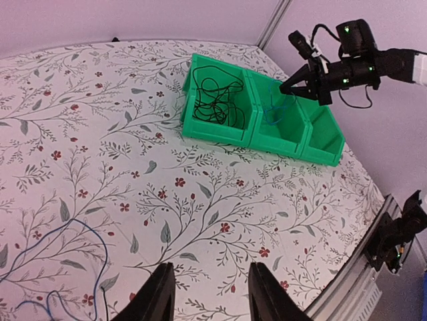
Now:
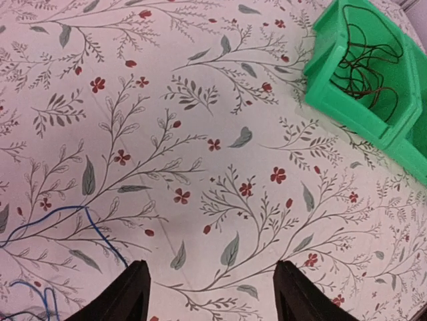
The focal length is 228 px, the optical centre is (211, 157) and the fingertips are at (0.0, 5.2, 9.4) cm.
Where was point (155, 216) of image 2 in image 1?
[111, 222]
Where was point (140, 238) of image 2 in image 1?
[106, 238]
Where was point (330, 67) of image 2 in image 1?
[190, 109]
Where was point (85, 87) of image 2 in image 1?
[48, 158]
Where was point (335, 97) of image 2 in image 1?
[200, 126]
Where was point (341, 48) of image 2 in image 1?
[193, 96]
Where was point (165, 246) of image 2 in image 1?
[123, 239]
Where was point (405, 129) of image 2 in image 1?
[256, 127]
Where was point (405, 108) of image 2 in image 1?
[250, 115]
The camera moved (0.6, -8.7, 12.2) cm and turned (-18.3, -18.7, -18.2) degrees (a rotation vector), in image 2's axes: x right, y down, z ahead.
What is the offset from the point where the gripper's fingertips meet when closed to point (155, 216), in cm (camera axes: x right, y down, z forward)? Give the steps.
Same point in image 1: (111, 222)
Lens distortion: large, but it has little effect on this depth
Corrected for the turn = (111, 222) rotated by (18.3, 18.7, 18.2) degrees = (189, 126)
Disparity in y = 126 - 216 = -90 px
Pixels from centre = 126 - 157 = -31 px
Depth = (focal length * move down - pixels from centre * move ahead) / disparity = (228 * (-8.7) - (-31) * 12.2) / (-90) = (-1983.6 - (-378.2)) / (-90) = -1605.4 / (-90) = 17.8 cm
Right of the camera: about -4.6 cm
Down from the camera: about 4.8 cm
Offset = (right, down, depth) - fingertips = (-4.6, 4.8, 17.8) - (0.0, 5.2, 9.4) = (-4.6, -0.4, 8.4) cm
Between the fingers? no
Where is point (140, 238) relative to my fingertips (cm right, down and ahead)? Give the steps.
Same point in image 1: (106, 238)
Lens distortion: large, but it has little effect on this depth
Corrected for the turn = (106, 238) rotated by (18.3, 18.7, 18.2) degrees = (182, 138)
Disparity in y = 138 - 238 = -100 px
Pixels from centre = 138 - 157 = -19 px
Depth = (focal length * move down - pixels from centre * move ahead) / disparity = (228 * (-8.7) - (-19) * 12.2) / (-100) = (-1983.6 - (-231.8)) / (-100) = -1751.8 / (-100) = 17.5 cm
Right of the camera: about -5.9 cm
Down from the camera: about 6.7 cm
Offset = (right, down, depth) - fingertips = (-5.9, 6.7, 17.5) - (0.0, 5.2, 9.4) = (-5.9, 1.5, 8.1) cm
Between the fingers? no
